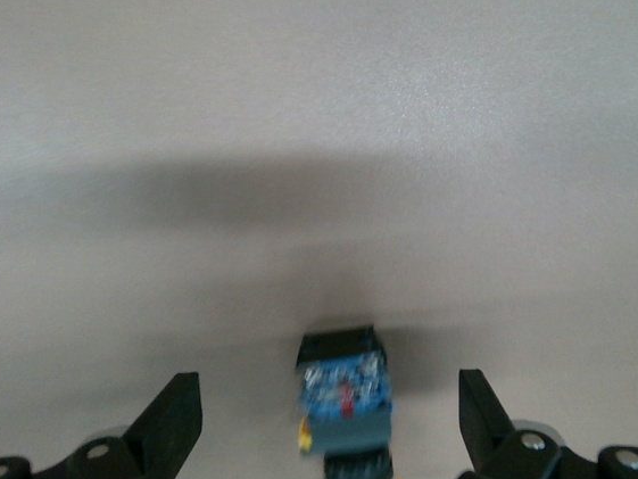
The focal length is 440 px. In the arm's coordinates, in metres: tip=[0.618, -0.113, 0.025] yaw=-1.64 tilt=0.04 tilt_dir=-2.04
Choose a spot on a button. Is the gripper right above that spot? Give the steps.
Button: pixel (345, 398)
Going straight down, the gripper lands at: (329, 377)
Error right in the image ~ 0.006 m
Error up in the image ~ -0.008 m
Image right, in the arm's axes = (cos(yaw), sin(yaw)) = (cos(-1.64), sin(-1.64)) = (-0.069, -0.998)
Image up, in the arm's axes = (-sin(yaw), cos(yaw)) = (0.998, -0.069)
Move = error right * image right + error up * image up = 0.006 * (-0.069, -0.998) + (-0.008) * (0.998, -0.069) = (-0.008, -0.005) m
Target = tip + move = (0.618, -0.113) + (-0.008, -0.005) = (0.610, -0.118) m
Distance to move = sqrt((-0.008)**2 + (-0.005)**2) = 0.009 m
Lined up (within 0.02 m)? 0.009 < 0.02, so yes
